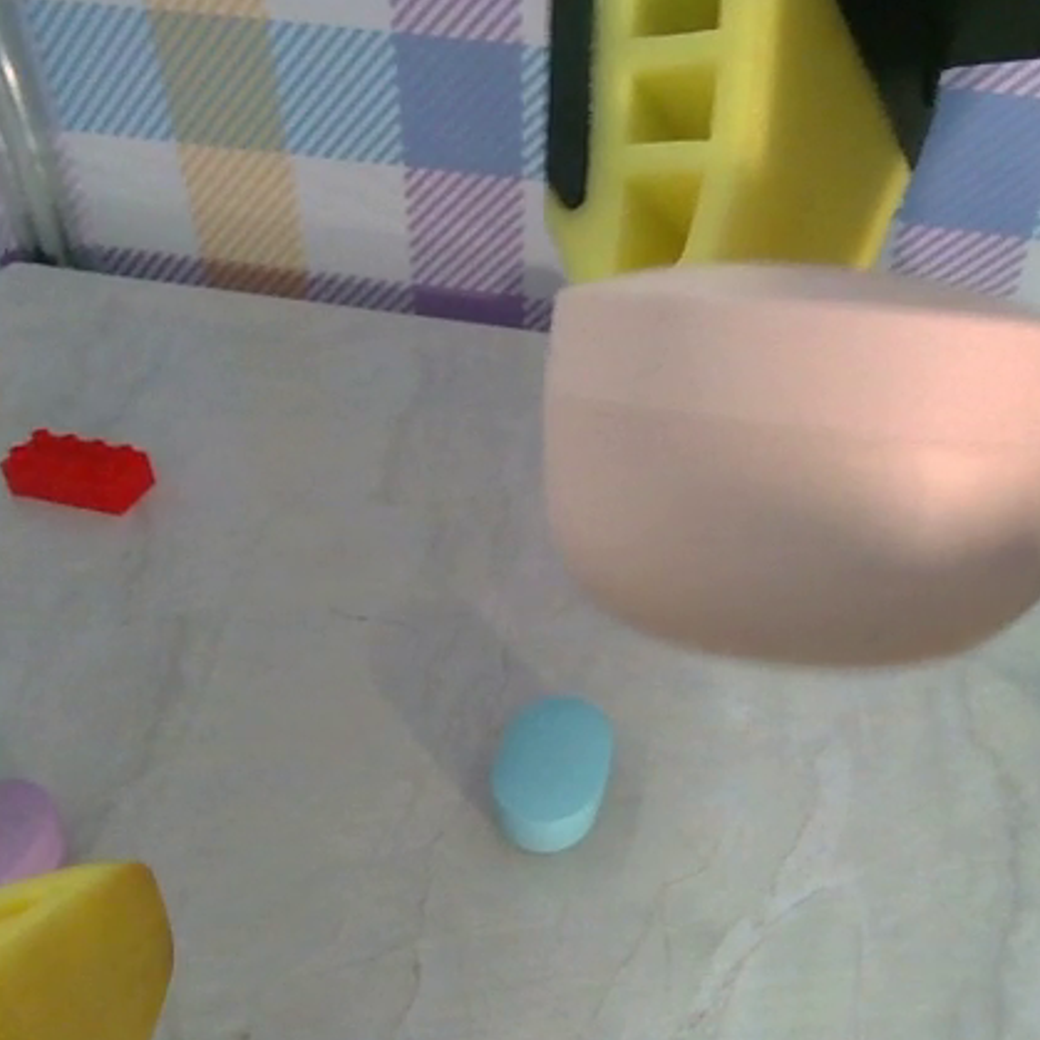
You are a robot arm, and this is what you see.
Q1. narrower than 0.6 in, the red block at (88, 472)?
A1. no

